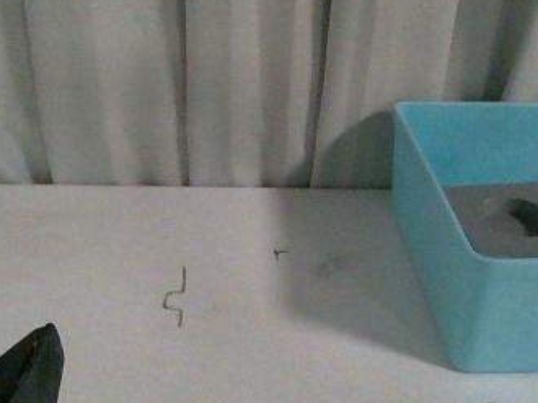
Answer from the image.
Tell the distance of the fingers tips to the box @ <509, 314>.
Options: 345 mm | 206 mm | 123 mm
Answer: 345 mm
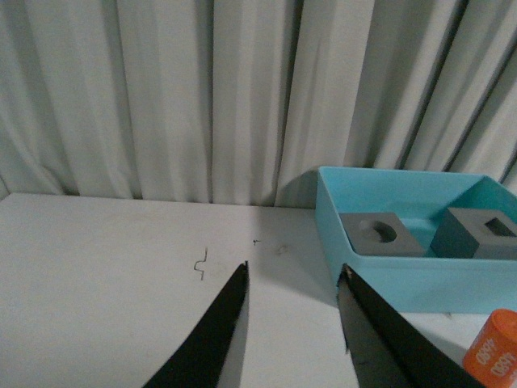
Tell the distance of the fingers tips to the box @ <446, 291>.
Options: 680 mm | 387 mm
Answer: 387 mm
